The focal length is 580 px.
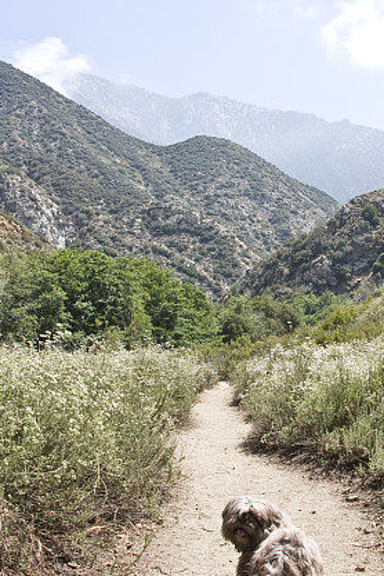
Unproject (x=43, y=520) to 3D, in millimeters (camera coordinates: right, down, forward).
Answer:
(-988, 1569, 4132)

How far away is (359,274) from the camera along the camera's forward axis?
6323 cm

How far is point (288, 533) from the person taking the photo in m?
3.36

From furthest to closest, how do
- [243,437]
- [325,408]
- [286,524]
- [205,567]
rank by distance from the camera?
1. [243,437]
2. [325,408]
3. [205,567]
4. [286,524]

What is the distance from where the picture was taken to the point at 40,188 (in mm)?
81535

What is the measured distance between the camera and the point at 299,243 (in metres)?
74.0

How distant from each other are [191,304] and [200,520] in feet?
153

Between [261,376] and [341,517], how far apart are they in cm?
693

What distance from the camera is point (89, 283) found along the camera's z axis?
122 ft

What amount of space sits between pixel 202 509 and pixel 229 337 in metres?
41.7

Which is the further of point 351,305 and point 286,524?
point 351,305

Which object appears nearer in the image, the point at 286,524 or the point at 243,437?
the point at 286,524

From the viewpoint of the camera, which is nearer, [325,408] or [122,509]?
[122,509]

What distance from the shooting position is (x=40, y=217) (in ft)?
253

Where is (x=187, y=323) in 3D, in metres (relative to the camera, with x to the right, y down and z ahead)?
(-0.26, 2.86, 47.06)

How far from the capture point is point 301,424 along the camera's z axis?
8222 mm

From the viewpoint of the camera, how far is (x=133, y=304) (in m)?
38.0

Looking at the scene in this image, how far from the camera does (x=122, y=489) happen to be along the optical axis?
5.11 metres

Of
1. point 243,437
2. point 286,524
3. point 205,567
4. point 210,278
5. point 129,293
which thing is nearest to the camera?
point 286,524

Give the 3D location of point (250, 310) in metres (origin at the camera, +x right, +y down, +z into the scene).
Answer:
(5.13, 1.88, 49.51)

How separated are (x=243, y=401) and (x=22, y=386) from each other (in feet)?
32.0

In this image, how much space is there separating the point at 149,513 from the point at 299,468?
2.84m

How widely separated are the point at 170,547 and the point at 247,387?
9.12 meters
